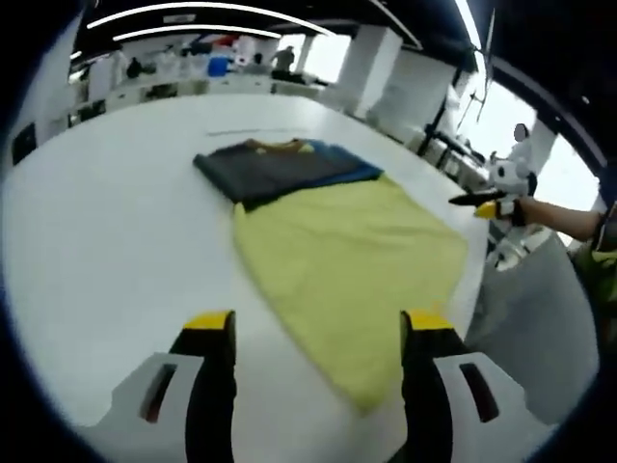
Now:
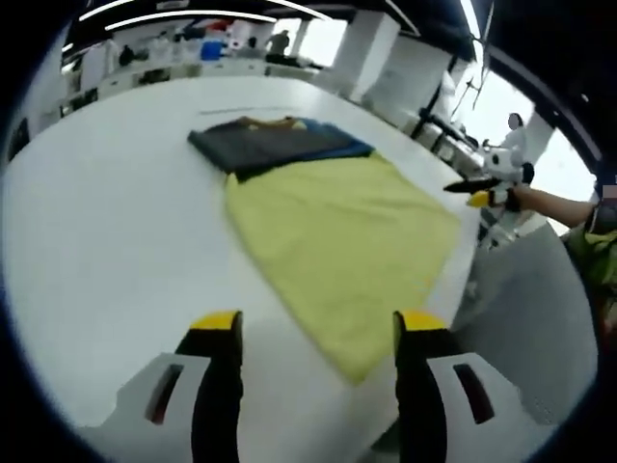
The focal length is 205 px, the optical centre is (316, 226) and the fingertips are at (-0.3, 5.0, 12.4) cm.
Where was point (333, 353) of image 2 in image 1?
[342, 386]
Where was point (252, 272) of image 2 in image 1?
[259, 305]
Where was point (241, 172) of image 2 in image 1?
[248, 201]
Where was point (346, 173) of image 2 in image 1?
[355, 199]
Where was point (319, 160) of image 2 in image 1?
[327, 186]
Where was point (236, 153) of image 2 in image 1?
[243, 180]
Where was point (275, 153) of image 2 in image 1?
[282, 180]
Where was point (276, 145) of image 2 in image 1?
[283, 170]
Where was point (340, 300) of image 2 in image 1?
[349, 332]
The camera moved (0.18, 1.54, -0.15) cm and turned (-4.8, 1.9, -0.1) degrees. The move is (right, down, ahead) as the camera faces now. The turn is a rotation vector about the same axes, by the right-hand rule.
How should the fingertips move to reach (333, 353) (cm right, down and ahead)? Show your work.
In image 1: (342, 386)
Lens distortion: too large to triangulate
Estimated depth ≈ 13.5 cm
Right of the camera ≈ 1.3 cm
Down from the camera ≈ 9.7 cm
Offset = (right, down, depth) - fingertips = (1.3, 9.7, 13.5) - (-0.3, 5.0, 12.4) = (1.6, 4.7, 1.1) cm
Between the fingers? no
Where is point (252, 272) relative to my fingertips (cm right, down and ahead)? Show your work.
In image 1: (259, 305)
Lens distortion: too large to triangulate
Estimated depth ≈ 16.3 cm
Right of the camera ≈ -5.4 cm
Down from the camera ≈ 3.9 cm
Offset = (right, down, depth) - fingertips = (-5.4, 3.9, 16.3) - (-0.3, 5.0, 12.4) = (-5.1, -1.1, 3.9) cm
Between the fingers? no
